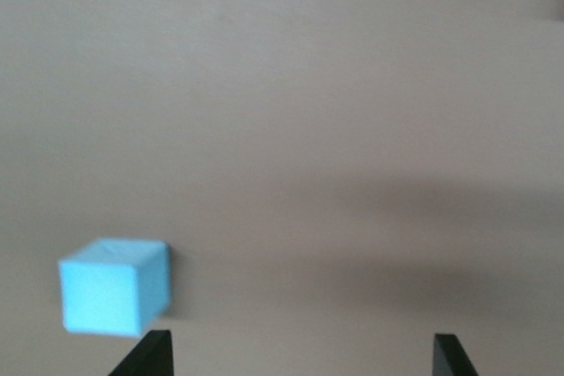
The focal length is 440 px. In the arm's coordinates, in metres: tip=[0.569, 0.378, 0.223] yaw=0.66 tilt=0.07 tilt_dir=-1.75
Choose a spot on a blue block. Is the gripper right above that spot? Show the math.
Blue block: pixel (116, 281)
Spot straight below the gripper: (333, 207)
Offset right in the image ~ -0.166 m
Offset up in the image ~ -0.044 m
Image right, in the arm's axes = (cos(yaw), sin(yaw)) = (cos(0.66), sin(0.66)) = (0.790, 0.613)
Image up, in the arm's axes = (-sin(yaw), cos(yaw)) = (-0.613, 0.790)
Move = offset right * image right + offset up * image up = -0.166 * (0.790, 0.613) + (-0.044) * (-0.613, 0.790) = (-0.104, -0.137) m
Goal = tip + move = (0.569, 0.378) + (-0.104, -0.137) = (0.465, 0.241) m
Length of the move = sqrt((-0.104)**2 + (-0.137)**2) = 0.172 m
Lined up (within 0.02 m)? 0.172 >= 0.02, so no
